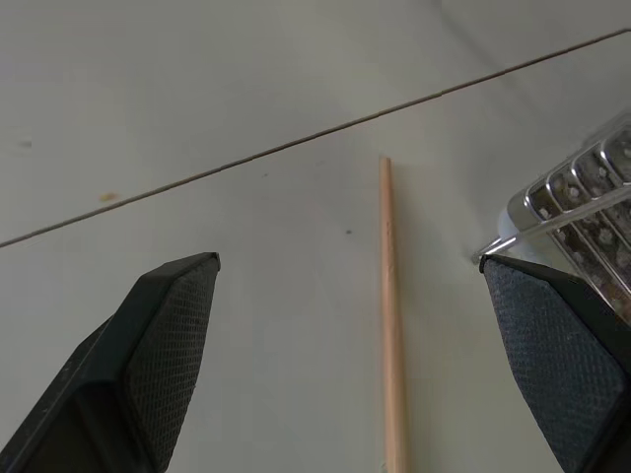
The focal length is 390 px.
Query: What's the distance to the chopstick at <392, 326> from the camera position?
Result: approx. 0.145 metres
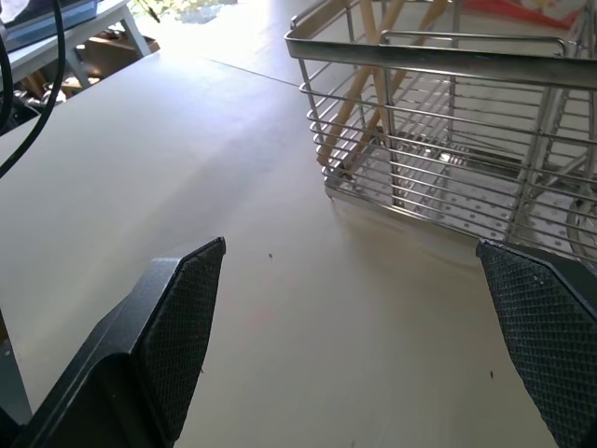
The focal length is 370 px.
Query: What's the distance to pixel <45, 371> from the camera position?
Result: approx. 0.280 metres
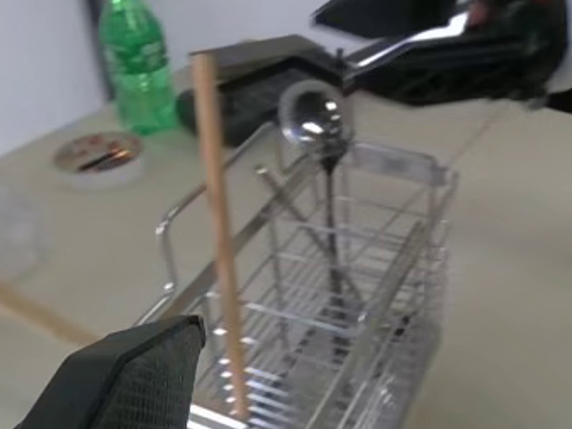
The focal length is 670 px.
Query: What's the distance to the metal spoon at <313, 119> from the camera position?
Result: approx. 0.376 metres
